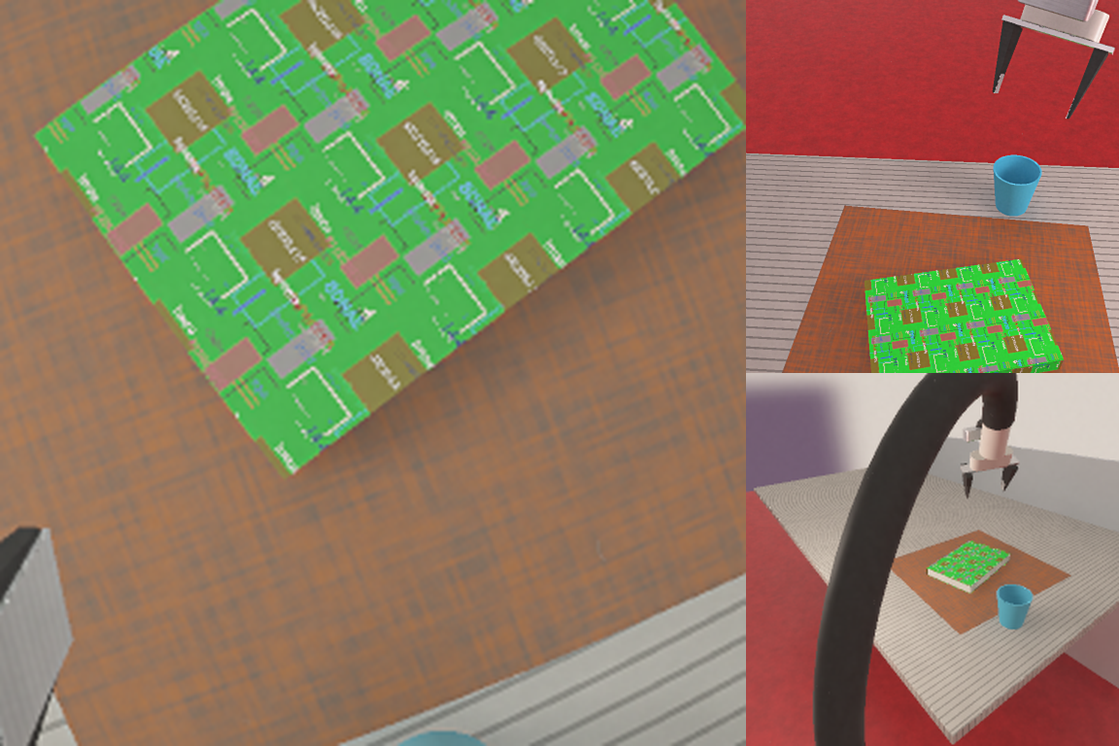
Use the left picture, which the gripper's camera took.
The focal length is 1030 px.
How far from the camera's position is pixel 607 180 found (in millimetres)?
384

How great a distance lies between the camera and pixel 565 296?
40.8 cm

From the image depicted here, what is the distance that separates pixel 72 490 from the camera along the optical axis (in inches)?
15.59

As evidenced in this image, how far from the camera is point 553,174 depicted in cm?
38.3
